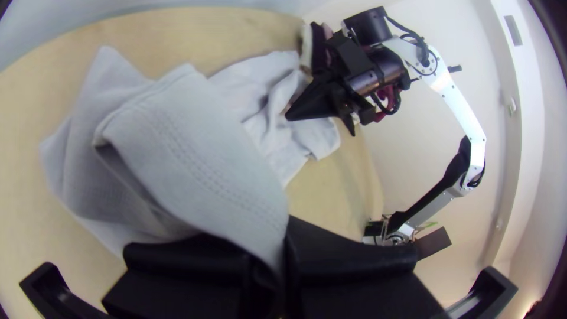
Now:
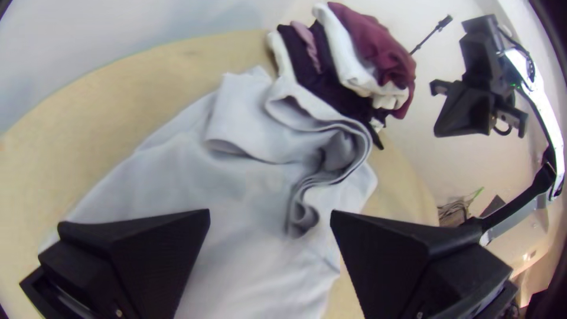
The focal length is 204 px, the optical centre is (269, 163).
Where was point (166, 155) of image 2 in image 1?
[237, 78]
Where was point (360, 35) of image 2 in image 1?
hidden
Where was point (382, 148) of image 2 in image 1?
[353, 135]
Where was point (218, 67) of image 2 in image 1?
[266, 38]
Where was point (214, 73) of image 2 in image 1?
[263, 41]
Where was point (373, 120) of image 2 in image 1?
[353, 113]
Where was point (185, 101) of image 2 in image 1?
[244, 53]
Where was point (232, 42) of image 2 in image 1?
[277, 22]
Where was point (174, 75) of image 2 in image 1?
[240, 33]
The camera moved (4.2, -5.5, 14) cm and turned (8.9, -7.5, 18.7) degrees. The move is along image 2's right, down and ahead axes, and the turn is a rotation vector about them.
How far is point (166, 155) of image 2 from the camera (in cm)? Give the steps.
In image 1: (237, 78)
Lens distortion: too large to triangulate
Depth ≈ 14.1 cm
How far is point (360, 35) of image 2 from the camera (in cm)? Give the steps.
In image 1: hidden, so can't triangulate
Depth ≈ 24.3 cm
